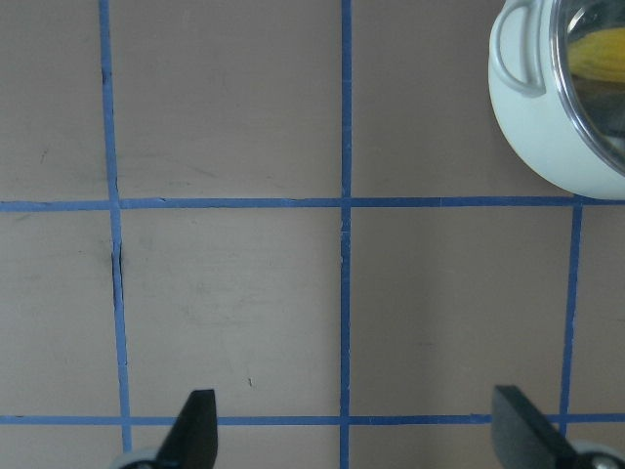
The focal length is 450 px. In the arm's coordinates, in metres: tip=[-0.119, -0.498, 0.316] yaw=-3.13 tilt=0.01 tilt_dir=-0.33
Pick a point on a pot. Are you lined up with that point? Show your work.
Pot: pixel (557, 61)
Where the gripper would land: (330, 260)
Gap right in the image ≈ 0.158 m
Gap up in the image ≈ 0.164 m
Image right, in the arm's axes = (cos(yaw), sin(yaw)) = (cos(-3.13), sin(-3.13)) = (-1.000, -0.012)
Image up, in the arm's axes = (-sin(yaw), cos(yaw)) = (0.012, -1.000)
Move = gap right × image right + gap up × image up = 0.158 × (-1.000, -0.012) + 0.164 × (0.012, -1.000) = (-0.156, -0.166) m
New position = tip + move = (-0.119, -0.498) + (-0.156, -0.166) = (-0.275, -0.664) m
Length of the move = √((-0.156)² + (-0.166)²) = 0.228 m
Lined up (within 0.02 m)? 0.228 ≥ 0.02, so no
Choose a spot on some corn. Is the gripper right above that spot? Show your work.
Corn: pixel (598, 54)
Where the gripper would land: (330, 260)
Gap right in the image ≈ 0.216 m
Gap up in the image ≈ 0.183 m
Image right, in the arm's axes = (cos(yaw), sin(yaw)) = (cos(-3.13), sin(-3.13)) = (-1.000, -0.012)
Image up, in the arm's axes = (-sin(yaw), cos(yaw)) = (0.012, -1.000)
Move = gap right × image right + gap up × image up = 0.216 × (-1.000, -0.012) + 0.183 × (0.012, -1.000) = (-0.214, -0.186) m
New position = tip + move = (-0.119, -0.498) + (-0.214, -0.186) = (-0.333, -0.684) m
Length of the move = √((-0.214)² + (-0.186)²) = 0.284 m
Lined up (within 0.02 m)? 0.284 ≥ 0.02, so no
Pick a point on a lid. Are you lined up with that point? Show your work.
Lid: pixel (587, 31)
Where the gripper would land: (330, 260)
Gap right in the image ≈ 0.225 m
Gap up in the image ≈ 0.211 m
Image right, in the arm's axes = (cos(yaw), sin(yaw)) = (cos(-3.13), sin(-3.13)) = (-1.000, -0.012)
Image up, in the arm's axes = (-sin(yaw), cos(yaw)) = (0.012, -1.000)
Move = gap right × image right + gap up × image up = 0.225 × (-1.000, -0.012) + 0.211 × (0.012, -1.000) = (-0.222, -0.214) m
New position = tip + move = (-0.119, -0.498) + (-0.222, -0.214) = (-0.341, -0.712) m
Length of the move = √((-0.222)² + (-0.214)²) = 0.308 m
Lined up (within 0.02 m)? 0.308 ≥ 0.02, so no
